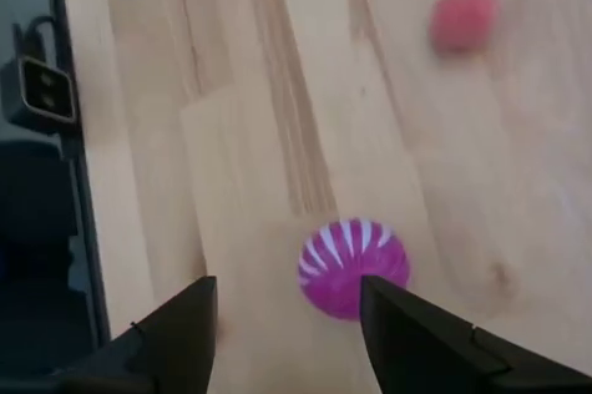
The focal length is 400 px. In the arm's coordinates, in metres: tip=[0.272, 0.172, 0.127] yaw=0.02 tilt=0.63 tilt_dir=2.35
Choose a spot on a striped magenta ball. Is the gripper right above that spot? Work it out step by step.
Striped magenta ball: at (353, 249)
Where the gripper would land: (373, 274)
Error right in the picture ~ -0.001 m
Error up in the picture ~ 0.013 m
Picture right, in the arm's axes = (cos(yaw), sin(yaw)) = (cos(0.02), sin(0.02)) = (1.000, 0.020)
Picture up, in the arm's axes = (-sin(yaw), cos(yaw)) = (-0.020, 1.000)
Move = error right * picture right + error up * picture up = -0.001 * (1.000, 0.020) + 0.013 * (-0.020, 1.000) = (-0.001, 0.013) m
New position = tip + move = (0.272, 0.172) + (-0.001, 0.013) = (0.271, 0.185) m
Length of the move = sqrt((-0.001)**2 + 0.013**2) = 0.013 m
Lined up (within 0.02 m)? 0.013 < 0.02, so yes
